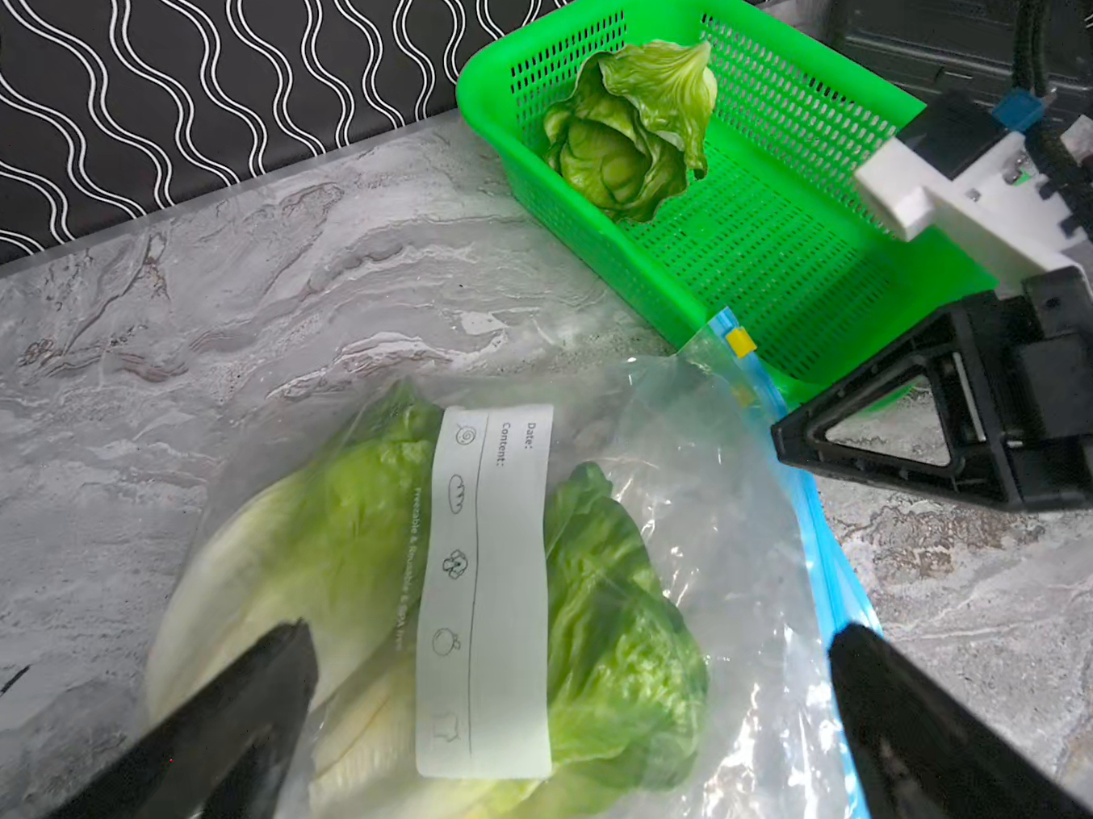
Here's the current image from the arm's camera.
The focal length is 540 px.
the cabbage at (626, 128) real width = 12 centimeters
the blue zip strip at (842, 603) depth from viewpoint = 25 centimeters
the blue zip strip at (842, 603) distance from the cabbage at (626, 128) = 31 centimeters
